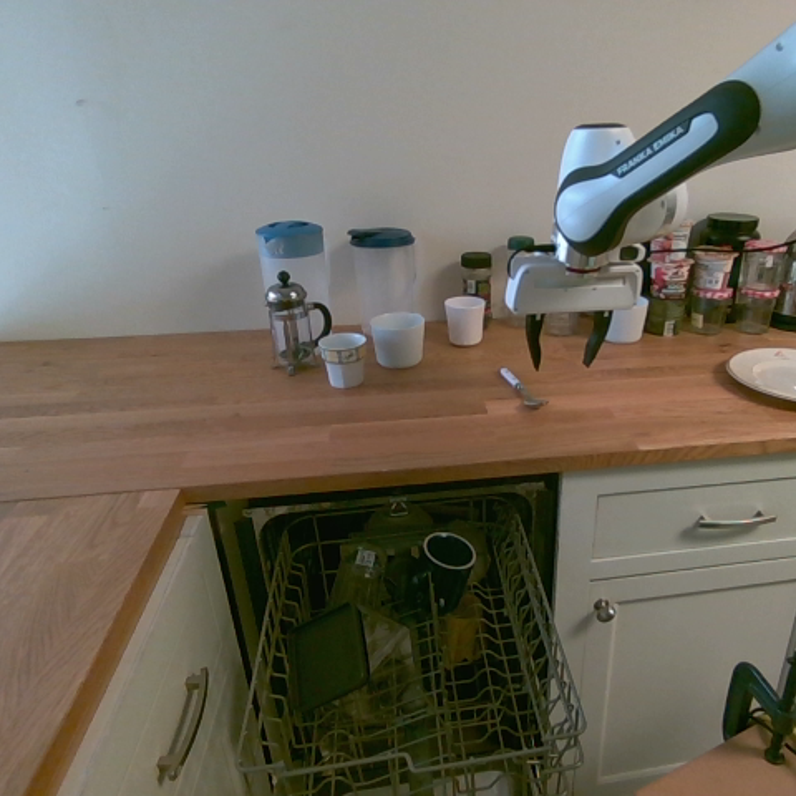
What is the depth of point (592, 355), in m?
1.021
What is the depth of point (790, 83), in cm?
60.2
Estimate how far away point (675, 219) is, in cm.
81.1
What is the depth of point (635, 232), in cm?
77.6
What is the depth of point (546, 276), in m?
0.921
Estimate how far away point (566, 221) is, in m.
0.763
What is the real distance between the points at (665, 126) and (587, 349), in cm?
41.4
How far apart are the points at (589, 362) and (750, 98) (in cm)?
47.4
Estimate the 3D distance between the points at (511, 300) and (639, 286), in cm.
19.1
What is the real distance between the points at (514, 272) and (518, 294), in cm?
3.0
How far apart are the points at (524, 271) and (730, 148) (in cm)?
33.1
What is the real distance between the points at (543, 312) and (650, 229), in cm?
21.5
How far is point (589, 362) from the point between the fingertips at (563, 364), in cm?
4.1
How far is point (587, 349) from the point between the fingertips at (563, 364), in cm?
4.5
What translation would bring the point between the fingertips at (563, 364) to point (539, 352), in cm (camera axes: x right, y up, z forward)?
-3.9, 1.5, -3.6
